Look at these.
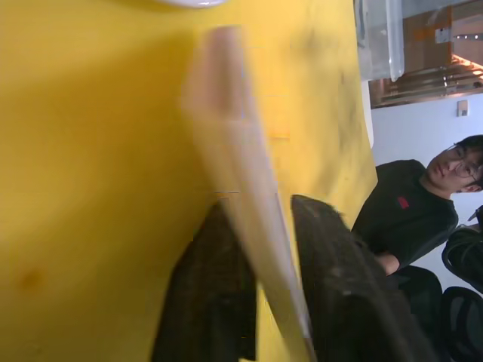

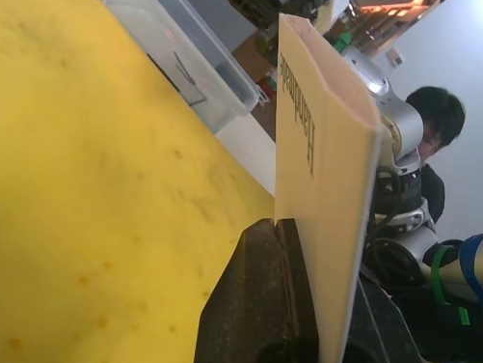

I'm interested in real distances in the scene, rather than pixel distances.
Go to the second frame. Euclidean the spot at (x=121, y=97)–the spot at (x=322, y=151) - 30.4 cm
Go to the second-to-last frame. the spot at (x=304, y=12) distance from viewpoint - 18.3 cm
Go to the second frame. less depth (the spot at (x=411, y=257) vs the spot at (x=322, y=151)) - the spot at (x=322, y=151)
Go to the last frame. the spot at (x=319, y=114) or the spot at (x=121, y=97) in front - the spot at (x=319, y=114)
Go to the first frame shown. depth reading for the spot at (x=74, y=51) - 6.3 cm
